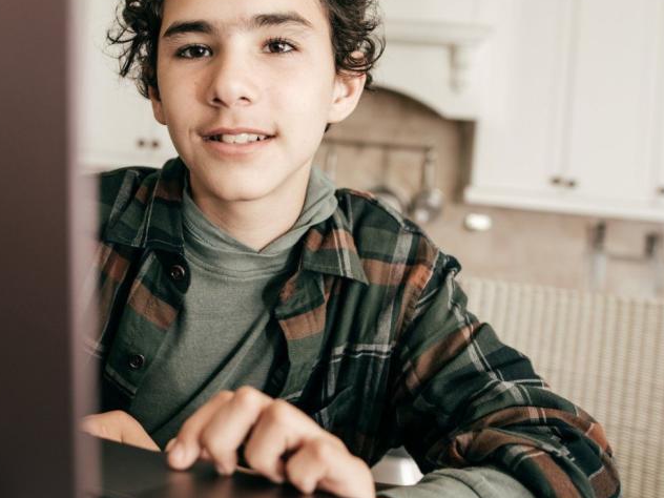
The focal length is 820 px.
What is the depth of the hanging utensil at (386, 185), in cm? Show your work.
Edge pixels: (384, 148), (400, 213)
Actual size ≈ 29.0 cm
Size in pixels = √((400 − 384)² + (213 − 148)²) = 67 px
Distance = focal length × actual size / size in pixels = 820 × 29.0 / 67 = 354.9 cm
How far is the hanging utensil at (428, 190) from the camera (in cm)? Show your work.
Edge pixels: (433, 150), (413, 220)
Actual size ≈ 31.6 cm
Size in pixels = √((433 − 413)² + (220 − 150)²) = 73 px
Distance = focal length × actual size / size in pixels = 820 × 31.6 / 73 = 355.0 cm
